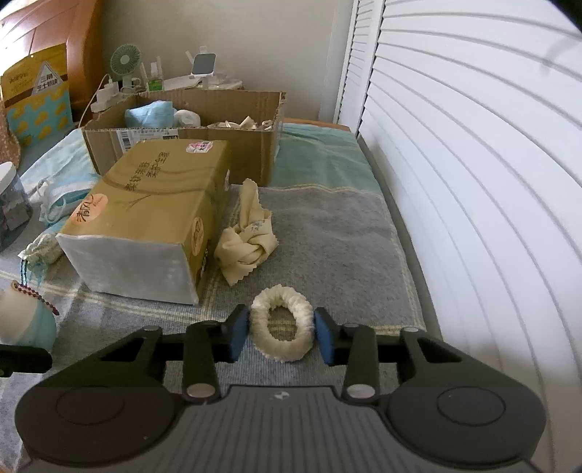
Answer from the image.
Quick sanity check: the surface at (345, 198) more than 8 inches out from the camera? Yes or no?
yes
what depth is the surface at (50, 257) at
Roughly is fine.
7 inches
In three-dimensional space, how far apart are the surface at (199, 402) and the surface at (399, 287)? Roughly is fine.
7 inches
